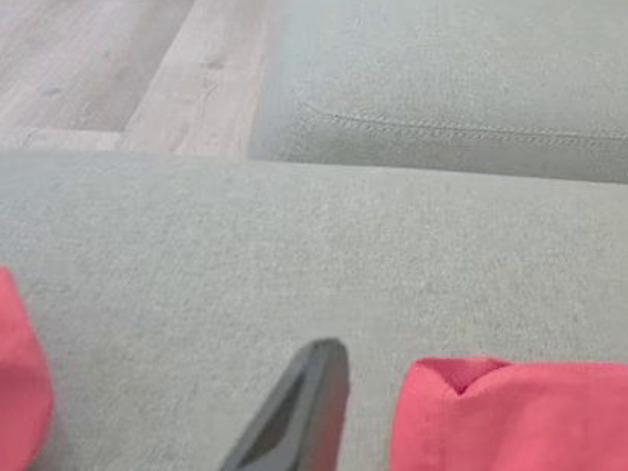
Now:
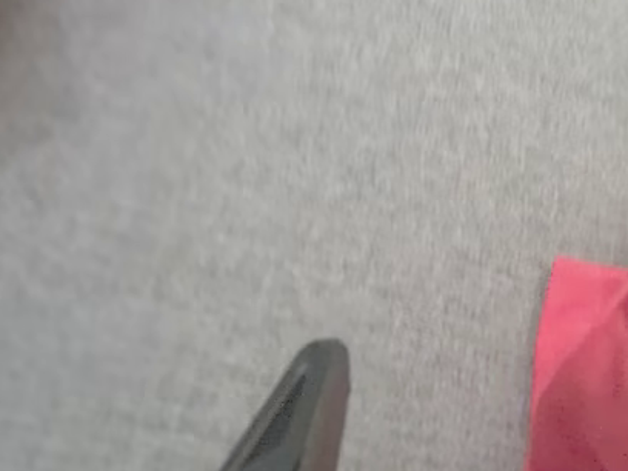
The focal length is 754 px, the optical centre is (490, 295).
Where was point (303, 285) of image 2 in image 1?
out of view
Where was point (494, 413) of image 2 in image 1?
out of view
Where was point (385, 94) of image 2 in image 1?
hidden
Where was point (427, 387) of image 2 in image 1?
out of view
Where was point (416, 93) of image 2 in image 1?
hidden
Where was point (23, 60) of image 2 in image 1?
out of view
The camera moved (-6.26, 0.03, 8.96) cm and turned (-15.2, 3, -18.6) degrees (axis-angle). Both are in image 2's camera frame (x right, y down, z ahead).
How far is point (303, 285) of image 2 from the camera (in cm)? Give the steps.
Match in image 1: out of view, so can't triangulate
Depth ≈ 13.5 cm
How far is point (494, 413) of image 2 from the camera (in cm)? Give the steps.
Match in image 1: out of view, so can't triangulate
Depth ≈ 13.7 cm
